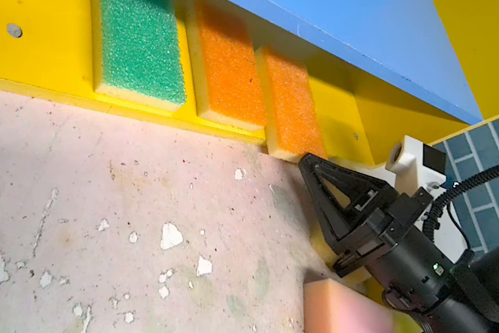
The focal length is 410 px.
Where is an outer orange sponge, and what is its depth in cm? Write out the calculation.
Location: (227, 87)
Edge pixels: (214, 7), (233, 125)
Apparent size = √((233 − 214)² + (125 − 7)²) = 120 px
Real size ≈ 10.9 cm
Distance from the camera = focal length × real size / apparent size = 410 × 10.9 / 120 = 37.2 cm
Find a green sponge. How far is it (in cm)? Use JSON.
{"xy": [134, 21], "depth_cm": 31.1}
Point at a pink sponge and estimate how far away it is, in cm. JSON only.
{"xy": [348, 322], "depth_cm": 35.5}
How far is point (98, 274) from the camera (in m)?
0.26
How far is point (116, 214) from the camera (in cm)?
28.2
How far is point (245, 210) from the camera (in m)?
0.37
